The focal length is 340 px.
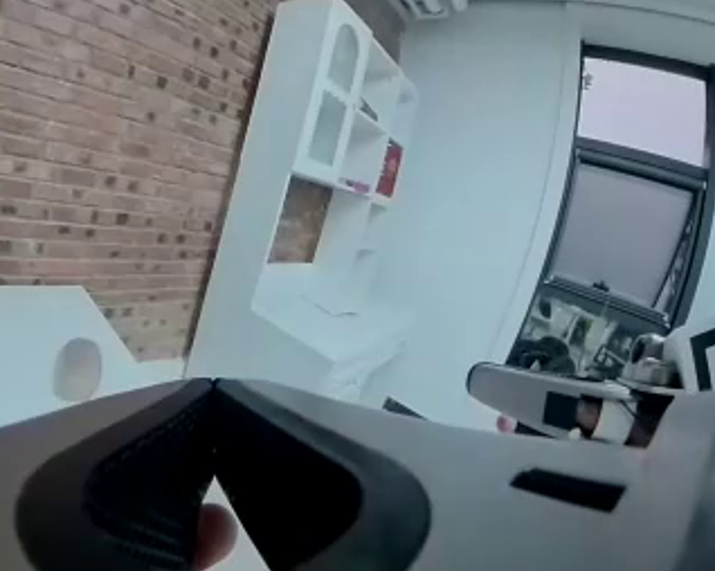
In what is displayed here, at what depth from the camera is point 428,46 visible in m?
1.996

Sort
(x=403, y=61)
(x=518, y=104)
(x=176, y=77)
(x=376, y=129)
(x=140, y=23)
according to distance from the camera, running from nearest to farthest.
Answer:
(x=140, y=23) → (x=176, y=77) → (x=376, y=129) → (x=518, y=104) → (x=403, y=61)

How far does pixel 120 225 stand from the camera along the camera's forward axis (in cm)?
88.0

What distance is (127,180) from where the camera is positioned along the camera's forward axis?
838mm

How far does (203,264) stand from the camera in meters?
1.279

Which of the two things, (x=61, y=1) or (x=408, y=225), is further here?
(x=408, y=225)

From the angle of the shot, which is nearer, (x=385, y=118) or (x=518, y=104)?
(x=385, y=118)

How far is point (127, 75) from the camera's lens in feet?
2.259

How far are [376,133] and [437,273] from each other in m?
0.914

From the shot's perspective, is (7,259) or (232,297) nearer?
(7,259)

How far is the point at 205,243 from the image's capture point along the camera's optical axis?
4.089 ft

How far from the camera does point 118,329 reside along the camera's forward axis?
3.371 ft

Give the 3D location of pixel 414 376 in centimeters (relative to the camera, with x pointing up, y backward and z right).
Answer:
(-55.4, -221.7, 36.0)

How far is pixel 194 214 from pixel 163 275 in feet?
0.865

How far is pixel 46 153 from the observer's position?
582mm

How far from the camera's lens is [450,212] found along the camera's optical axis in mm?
2065

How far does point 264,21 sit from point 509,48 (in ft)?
5.211

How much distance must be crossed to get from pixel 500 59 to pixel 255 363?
7.100ft

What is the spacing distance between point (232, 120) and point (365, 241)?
38.59 inches

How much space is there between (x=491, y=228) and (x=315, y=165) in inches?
49.11

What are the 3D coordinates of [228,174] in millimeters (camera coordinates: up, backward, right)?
(430, -1203, -485)

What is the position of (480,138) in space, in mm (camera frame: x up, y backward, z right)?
(819, -1972, 764)

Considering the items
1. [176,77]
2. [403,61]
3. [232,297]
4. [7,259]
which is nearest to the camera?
[7,259]
